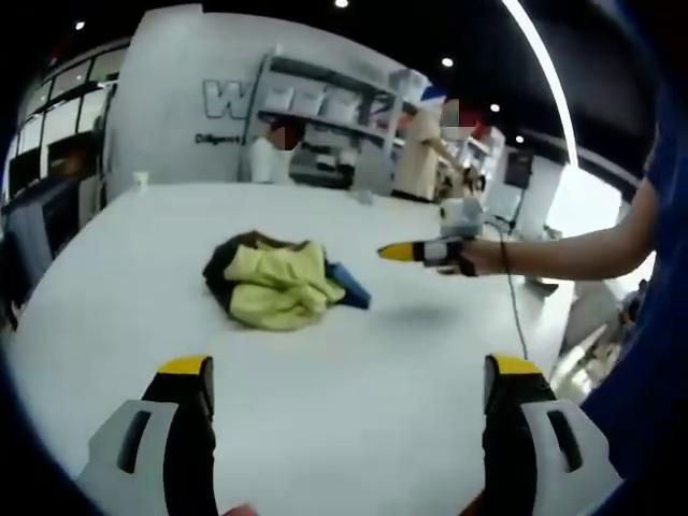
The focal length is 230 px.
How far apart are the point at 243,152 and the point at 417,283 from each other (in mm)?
2535

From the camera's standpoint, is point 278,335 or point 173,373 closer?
point 173,373

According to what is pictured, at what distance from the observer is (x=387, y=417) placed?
0.666 ft

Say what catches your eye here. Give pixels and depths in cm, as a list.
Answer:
- wide white tabletop [355,409]: 20.8 cm

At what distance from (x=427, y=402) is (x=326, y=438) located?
130 millimetres

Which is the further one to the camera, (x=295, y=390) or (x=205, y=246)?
(x=205, y=246)

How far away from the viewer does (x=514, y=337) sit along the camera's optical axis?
37.4 centimetres

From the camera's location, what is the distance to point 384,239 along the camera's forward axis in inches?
27.45

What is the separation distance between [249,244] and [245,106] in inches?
99.80

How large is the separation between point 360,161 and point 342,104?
0.66 m

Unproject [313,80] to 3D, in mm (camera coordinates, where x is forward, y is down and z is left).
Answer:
(2142, -2163, 438)

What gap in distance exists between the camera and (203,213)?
56.7 centimetres

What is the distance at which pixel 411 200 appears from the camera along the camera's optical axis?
1.53 meters

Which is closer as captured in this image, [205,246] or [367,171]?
[205,246]

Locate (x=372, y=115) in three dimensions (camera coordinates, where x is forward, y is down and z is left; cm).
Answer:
(274.9, -199.0, -32.4)

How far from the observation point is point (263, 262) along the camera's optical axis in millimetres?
325

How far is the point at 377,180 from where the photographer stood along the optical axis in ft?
7.46

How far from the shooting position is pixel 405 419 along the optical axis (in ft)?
0.67
